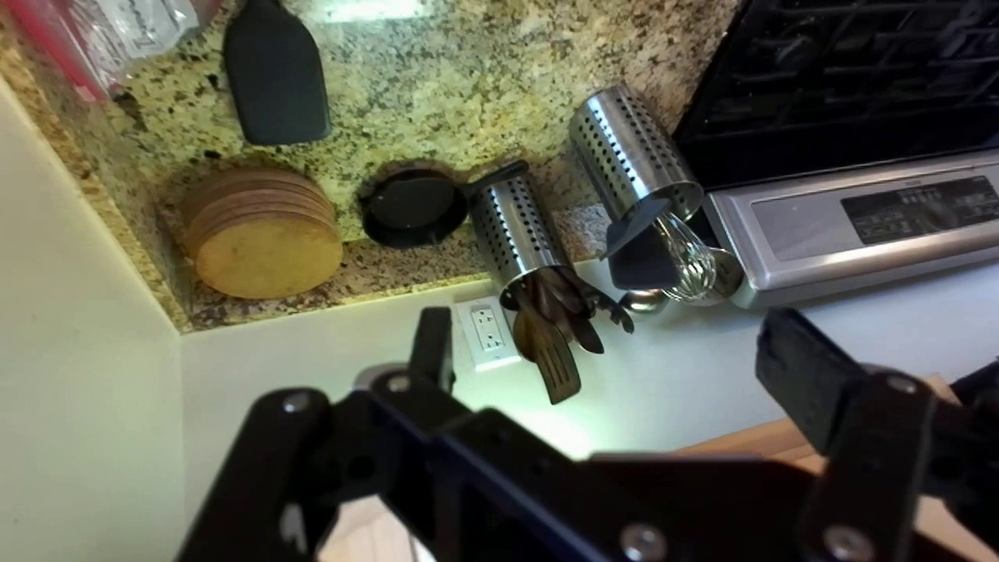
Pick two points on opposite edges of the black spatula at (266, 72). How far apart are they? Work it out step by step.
True size: about 9.4 cm
Opposite edges: (228, 79), (321, 63)
Apparent size = sqrt((321 - 228)^2 + (79 - 63)^2) = 94 px
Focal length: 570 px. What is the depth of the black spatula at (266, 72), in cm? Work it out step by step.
Distance from the camera = focal length * true size / apparent size = 570 * 9.4 / 94 = 57.0 cm
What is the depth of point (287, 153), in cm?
71.0
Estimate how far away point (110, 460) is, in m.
0.51
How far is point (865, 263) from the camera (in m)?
0.90
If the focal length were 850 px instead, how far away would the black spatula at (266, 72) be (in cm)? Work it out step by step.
Distance from the camera = focal length * true size / apparent size = 850 * 9.4 / 94 = 85.0 cm
